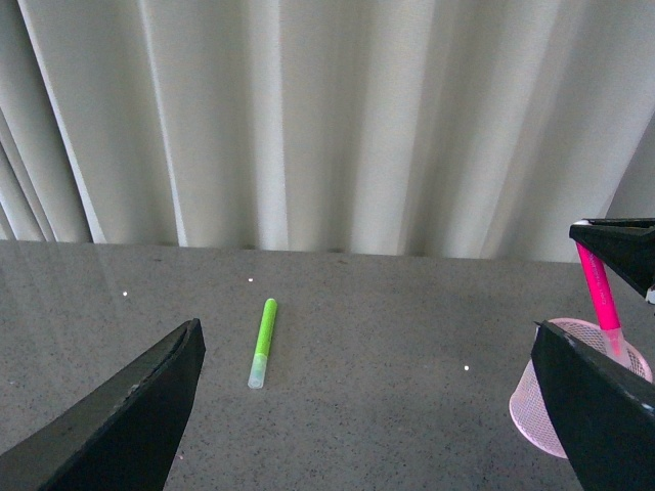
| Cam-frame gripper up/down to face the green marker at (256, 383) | Down. |
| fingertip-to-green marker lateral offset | Left: 3 inches. |
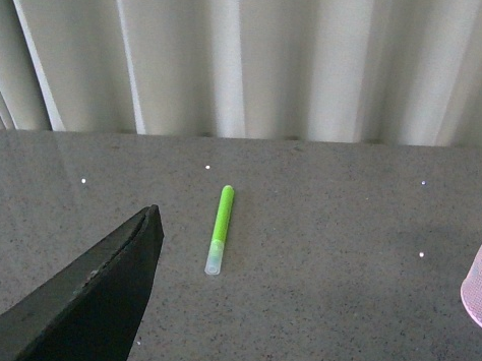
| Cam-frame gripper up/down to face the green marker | Down. |
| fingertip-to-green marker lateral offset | Left: 3 inches. |
